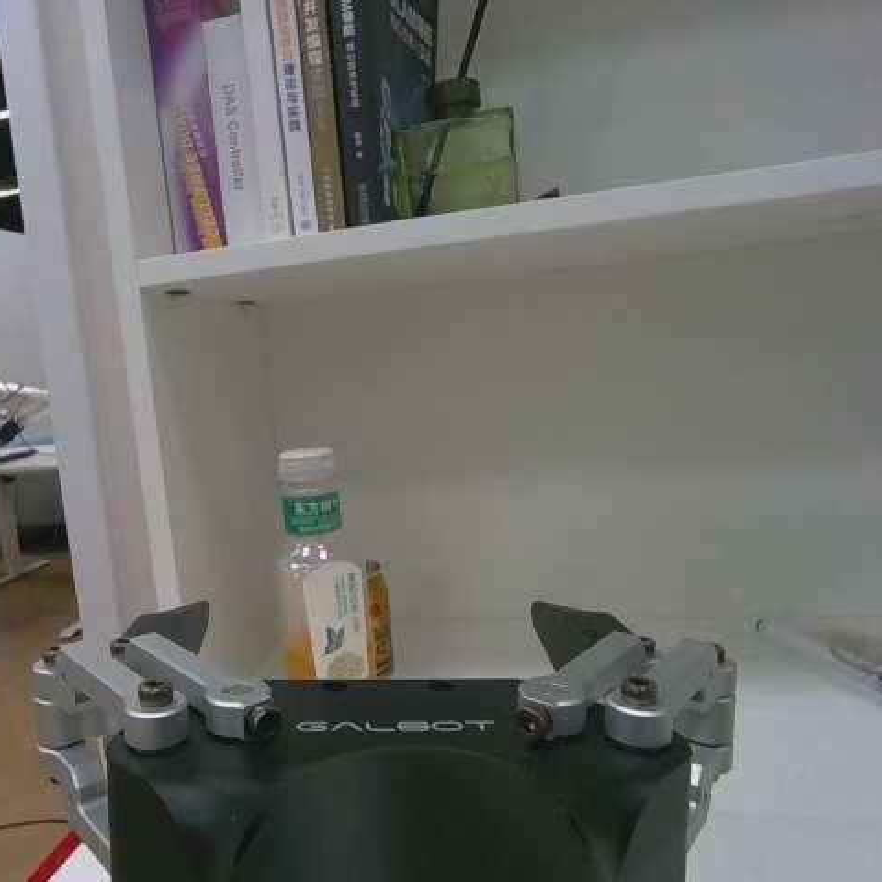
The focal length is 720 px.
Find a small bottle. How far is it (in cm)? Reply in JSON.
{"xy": [322, 579], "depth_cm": 49.4}
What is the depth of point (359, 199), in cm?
49.8
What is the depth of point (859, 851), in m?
0.334
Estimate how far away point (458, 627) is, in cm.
69.4
